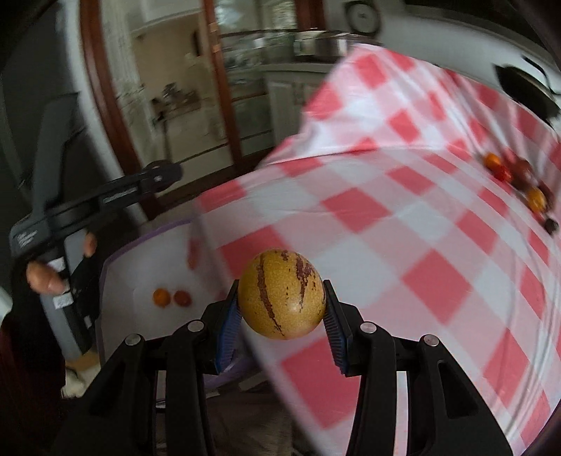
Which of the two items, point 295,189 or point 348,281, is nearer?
point 348,281

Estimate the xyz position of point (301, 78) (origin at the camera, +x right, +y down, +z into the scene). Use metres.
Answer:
(0.092, -0.738, 0.837)

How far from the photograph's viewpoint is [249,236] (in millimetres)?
200

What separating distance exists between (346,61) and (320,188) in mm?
210

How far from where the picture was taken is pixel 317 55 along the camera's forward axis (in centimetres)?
83.1

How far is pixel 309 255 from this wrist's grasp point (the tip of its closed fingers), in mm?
57

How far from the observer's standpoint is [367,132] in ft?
0.927

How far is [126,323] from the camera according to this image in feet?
1.115

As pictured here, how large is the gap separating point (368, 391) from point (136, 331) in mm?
473

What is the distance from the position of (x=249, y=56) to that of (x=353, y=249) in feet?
5.362

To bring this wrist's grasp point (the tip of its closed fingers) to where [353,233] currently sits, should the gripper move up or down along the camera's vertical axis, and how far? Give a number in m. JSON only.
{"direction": "up", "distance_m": 0.037}

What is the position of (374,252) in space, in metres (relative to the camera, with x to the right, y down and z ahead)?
(0.080, 0.017, 0.173)

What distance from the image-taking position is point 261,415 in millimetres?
199

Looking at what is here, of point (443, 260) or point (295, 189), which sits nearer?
point (443, 260)

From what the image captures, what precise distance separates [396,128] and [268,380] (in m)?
0.376

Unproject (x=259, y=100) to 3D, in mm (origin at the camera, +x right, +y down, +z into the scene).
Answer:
(-159, -955, 1342)

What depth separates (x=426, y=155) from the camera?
293 mm

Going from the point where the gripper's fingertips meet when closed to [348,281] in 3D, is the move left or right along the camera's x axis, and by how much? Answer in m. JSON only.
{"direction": "right", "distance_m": 0.050}

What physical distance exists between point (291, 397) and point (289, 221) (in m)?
0.153

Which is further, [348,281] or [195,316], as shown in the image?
[195,316]

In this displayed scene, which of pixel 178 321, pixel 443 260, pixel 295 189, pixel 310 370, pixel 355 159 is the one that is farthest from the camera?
pixel 178 321

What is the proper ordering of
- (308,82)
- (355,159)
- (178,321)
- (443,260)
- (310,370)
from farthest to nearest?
1. (308,82)
2. (178,321)
3. (355,159)
4. (443,260)
5. (310,370)

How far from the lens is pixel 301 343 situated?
13.0 centimetres

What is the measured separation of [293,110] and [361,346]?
4.002 feet

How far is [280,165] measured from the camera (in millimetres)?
280

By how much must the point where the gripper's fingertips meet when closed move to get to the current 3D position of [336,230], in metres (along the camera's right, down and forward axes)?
(0.049, -0.039, 0.065)

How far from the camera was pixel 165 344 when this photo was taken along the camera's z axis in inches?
2.69
